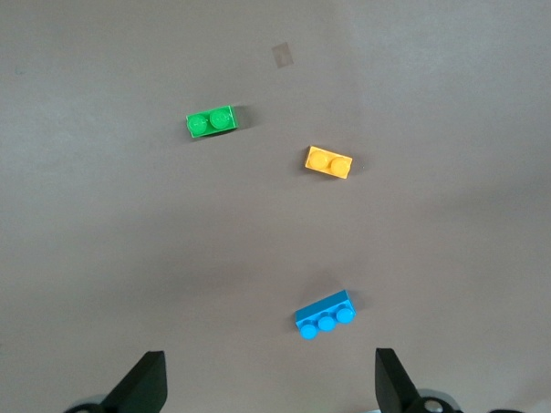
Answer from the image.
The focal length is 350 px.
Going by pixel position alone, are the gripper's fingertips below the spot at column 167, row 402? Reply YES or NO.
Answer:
NO.
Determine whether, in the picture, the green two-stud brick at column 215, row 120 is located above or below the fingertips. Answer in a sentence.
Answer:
The green two-stud brick at column 215, row 120 appears above the fingertips in the picture.
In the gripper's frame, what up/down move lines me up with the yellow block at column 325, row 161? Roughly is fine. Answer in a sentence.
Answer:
The up/down offset of the yellow block at column 325, row 161 from the tool axis, in gripper coordinates, is 12 cm up.
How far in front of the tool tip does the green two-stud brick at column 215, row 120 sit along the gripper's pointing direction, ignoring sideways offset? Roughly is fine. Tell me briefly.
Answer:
32 cm along the approach axis.
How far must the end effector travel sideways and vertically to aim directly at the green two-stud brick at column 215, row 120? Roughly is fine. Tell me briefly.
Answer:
About 10 cm to the left and 17 cm up.
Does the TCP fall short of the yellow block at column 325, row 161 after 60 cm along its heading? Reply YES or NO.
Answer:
NO
